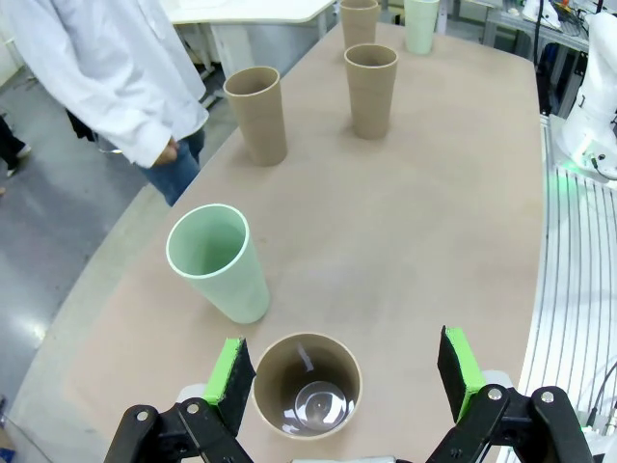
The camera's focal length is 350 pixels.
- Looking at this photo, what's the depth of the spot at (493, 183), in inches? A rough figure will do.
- 21 in
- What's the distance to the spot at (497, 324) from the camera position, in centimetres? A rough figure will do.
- 41 cm
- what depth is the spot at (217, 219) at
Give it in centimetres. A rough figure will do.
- 37 cm
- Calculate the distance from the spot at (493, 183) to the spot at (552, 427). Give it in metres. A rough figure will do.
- 0.56 m
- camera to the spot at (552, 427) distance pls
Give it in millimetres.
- 65 mm
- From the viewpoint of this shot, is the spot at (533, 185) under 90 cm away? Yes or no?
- Yes
